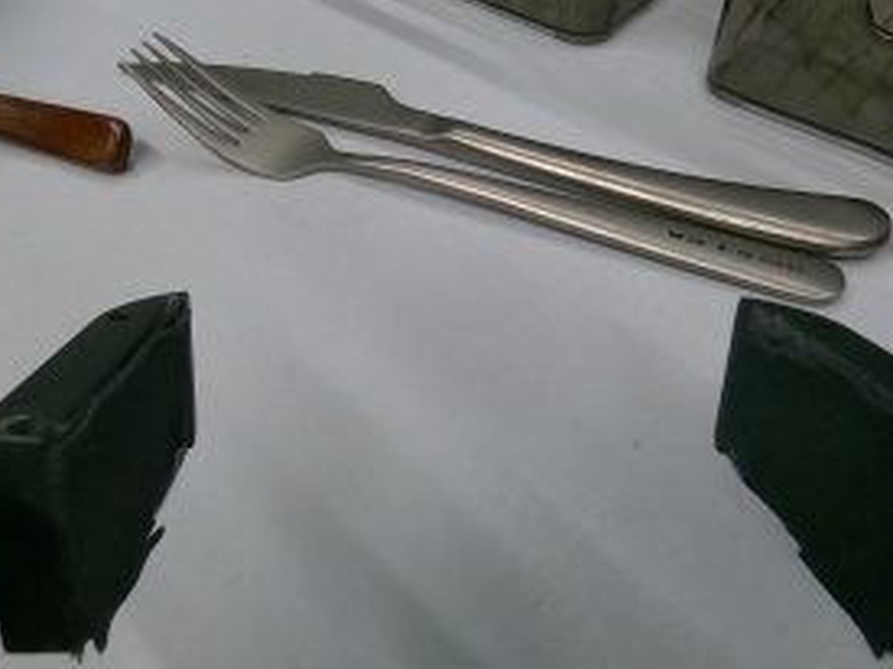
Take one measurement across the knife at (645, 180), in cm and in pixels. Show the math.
True span ≈ 18.9 cm
Opposite edges: (222, 79), (886, 238)
Span in pixels = √((886 - 222)² + (238 - 79)²) = 683 px
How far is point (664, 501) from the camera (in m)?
0.128
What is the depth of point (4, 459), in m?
0.061
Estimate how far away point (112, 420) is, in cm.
7.0
